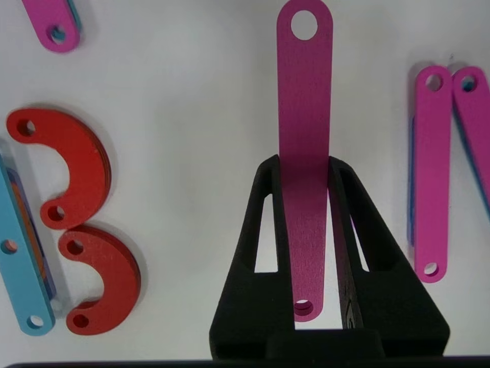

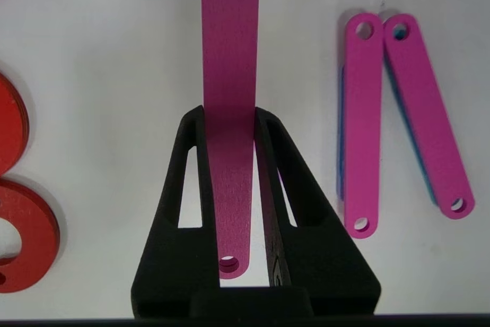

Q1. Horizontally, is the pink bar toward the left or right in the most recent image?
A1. right

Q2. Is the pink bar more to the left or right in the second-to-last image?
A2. right

